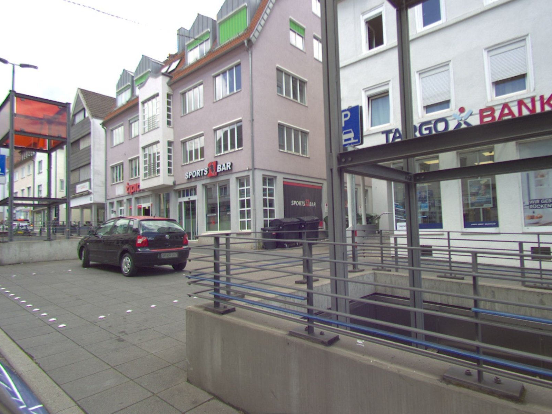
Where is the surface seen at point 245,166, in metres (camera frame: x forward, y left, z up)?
(17.34, 1.53, 2.01)

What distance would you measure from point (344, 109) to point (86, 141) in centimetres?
3530

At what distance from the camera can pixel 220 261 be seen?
12.2 metres

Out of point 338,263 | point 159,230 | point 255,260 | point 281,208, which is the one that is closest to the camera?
point 159,230

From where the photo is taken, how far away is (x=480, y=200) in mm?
10529

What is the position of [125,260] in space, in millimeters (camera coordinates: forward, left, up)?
(8359, 3627, -1263)

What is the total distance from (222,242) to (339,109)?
637 inches

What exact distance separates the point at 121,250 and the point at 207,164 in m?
11.5

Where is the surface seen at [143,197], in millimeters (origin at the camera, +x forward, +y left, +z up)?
(24980, 9551, 666)

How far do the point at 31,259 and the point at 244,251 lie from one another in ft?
26.1

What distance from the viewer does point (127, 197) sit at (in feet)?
86.4

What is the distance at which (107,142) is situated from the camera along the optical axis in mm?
28826

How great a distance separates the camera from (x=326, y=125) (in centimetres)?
293

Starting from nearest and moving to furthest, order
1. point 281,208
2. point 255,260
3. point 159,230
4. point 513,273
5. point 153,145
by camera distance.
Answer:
point 159,230 → point 513,273 → point 255,260 → point 281,208 → point 153,145

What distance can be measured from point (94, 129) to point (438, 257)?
3337 cm

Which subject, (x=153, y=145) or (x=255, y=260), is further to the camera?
(x=153, y=145)

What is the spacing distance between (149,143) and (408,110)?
21058 millimetres

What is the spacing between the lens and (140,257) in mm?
8180

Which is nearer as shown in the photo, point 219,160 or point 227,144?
point 219,160

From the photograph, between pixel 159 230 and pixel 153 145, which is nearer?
pixel 159 230

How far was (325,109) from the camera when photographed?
9.75 feet

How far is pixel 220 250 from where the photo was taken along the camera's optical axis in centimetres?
1650

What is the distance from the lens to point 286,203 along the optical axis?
18.7 m
